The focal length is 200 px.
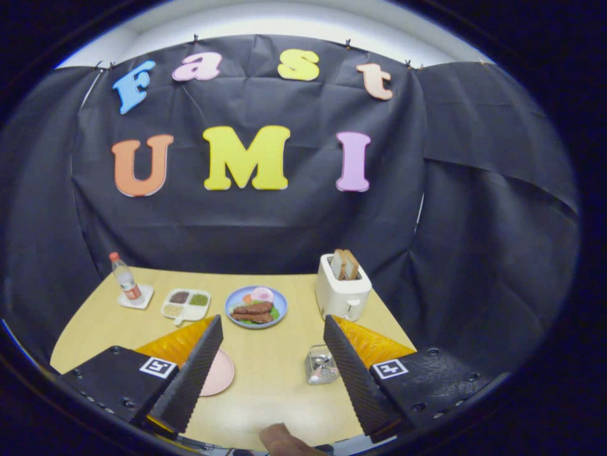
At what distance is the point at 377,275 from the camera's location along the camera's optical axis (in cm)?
105.1

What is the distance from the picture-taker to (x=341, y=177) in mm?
864

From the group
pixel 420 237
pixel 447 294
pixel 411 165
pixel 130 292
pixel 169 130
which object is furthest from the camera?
pixel 420 237

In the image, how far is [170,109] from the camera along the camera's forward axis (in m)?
0.614

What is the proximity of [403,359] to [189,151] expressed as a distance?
3.070 ft

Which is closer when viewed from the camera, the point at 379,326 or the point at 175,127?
the point at 379,326

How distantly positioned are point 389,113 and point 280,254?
38.41 inches

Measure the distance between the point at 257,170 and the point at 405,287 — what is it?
40.45 inches

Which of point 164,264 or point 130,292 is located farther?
point 164,264

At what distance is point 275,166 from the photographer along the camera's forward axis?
808mm

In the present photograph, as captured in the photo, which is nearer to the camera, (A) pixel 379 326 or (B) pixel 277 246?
(A) pixel 379 326

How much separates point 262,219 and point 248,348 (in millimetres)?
586

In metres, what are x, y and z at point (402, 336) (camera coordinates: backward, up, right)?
(-0.501, -0.387, 0.328)

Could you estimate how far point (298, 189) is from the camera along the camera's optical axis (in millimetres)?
856

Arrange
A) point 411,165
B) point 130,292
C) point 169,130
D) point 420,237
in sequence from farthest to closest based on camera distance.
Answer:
point 420,237 > point 411,165 > point 169,130 > point 130,292

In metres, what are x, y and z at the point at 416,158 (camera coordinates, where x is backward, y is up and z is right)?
(-0.849, 0.396, 0.579)

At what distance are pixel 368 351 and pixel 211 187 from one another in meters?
0.847

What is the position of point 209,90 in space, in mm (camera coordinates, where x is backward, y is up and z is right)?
(-632, 716, -393)

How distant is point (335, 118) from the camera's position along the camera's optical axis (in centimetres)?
79.3

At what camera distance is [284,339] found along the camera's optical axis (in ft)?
1.640

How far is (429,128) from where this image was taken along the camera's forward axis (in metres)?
0.788

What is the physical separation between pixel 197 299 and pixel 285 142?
77.2 centimetres

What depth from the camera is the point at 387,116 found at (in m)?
0.800
